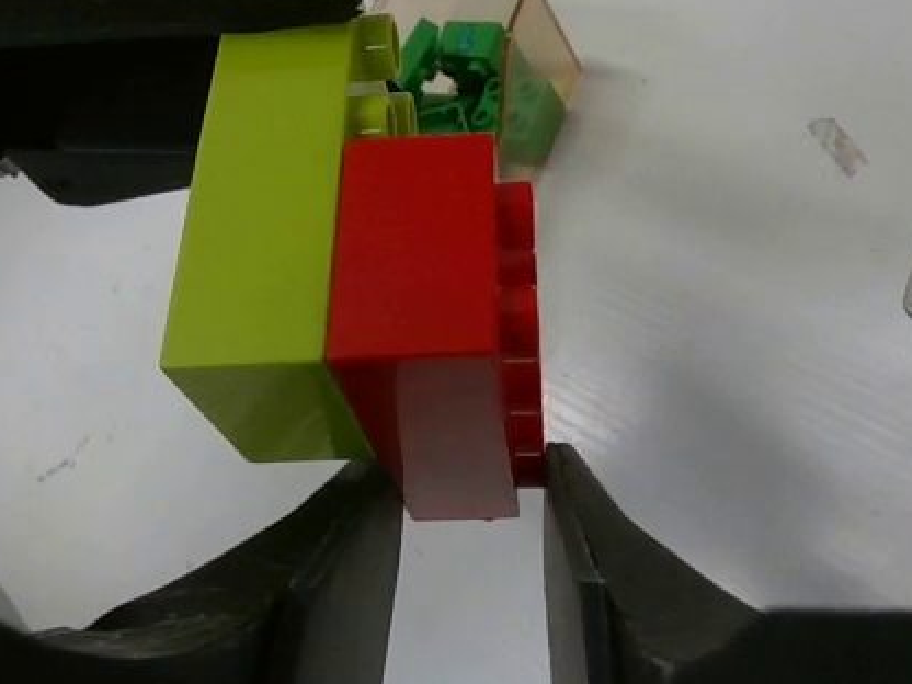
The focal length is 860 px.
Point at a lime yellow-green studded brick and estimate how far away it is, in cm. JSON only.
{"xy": [248, 310], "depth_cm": 10.0}
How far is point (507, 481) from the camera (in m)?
0.132
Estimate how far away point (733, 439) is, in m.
0.310
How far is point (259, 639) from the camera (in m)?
0.072
